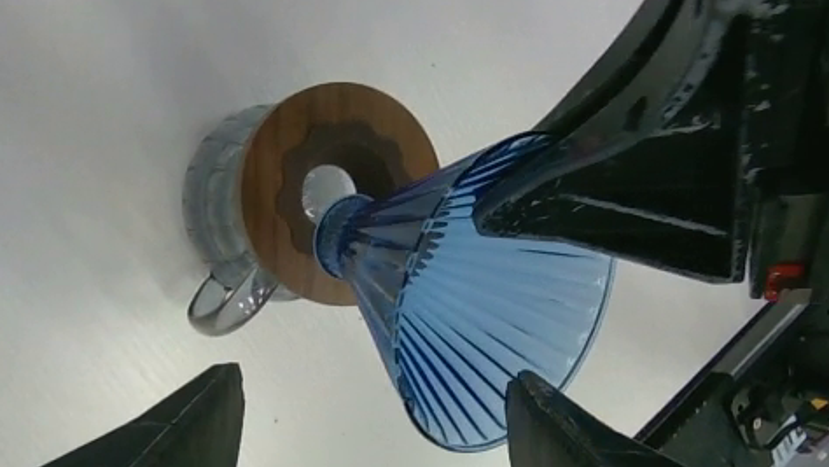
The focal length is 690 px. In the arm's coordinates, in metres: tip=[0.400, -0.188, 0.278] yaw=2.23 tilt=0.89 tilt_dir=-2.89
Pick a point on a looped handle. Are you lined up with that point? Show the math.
Looped handle: at (222, 308)
Where the gripper would land, going straight down: (189, 309)
Gap right in the picture ≈ 0.010 m
Gap up in the picture ≈ 0.003 m
Picture right, in the arm's axes = (cos(yaw), sin(yaw)) = (cos(2.23), sin(2.23)) = (-0.612, 0.790)
Picture up, in the arm's axes = (-sin(yaw), cos(yaw)) = (-0.790, -0.612)
Move = gap right × picture right + gap up × picture up = 0.010 × (-0.612, 0.790) + 0.003 × (-0.790, -0.612) = (-0.008, 0.006) m
New position = tip + move = (0.400, -0.188) + (-0.008, 0.006) = (0.392, -0.182) m
Distance to move = √((-0.008)² + 0.006²) = 0.010 m
Lined up (within 0.02 m)? 0.010 < 0.02, so yes
